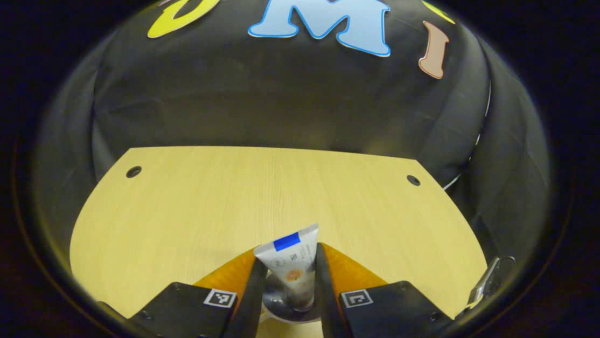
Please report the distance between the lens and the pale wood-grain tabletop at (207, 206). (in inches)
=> 13
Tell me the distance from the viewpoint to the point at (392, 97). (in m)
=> 0.49
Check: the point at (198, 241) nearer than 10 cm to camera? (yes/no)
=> no
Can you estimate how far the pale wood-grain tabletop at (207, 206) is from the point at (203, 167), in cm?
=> 16
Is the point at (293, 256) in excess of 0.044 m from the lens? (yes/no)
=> yes
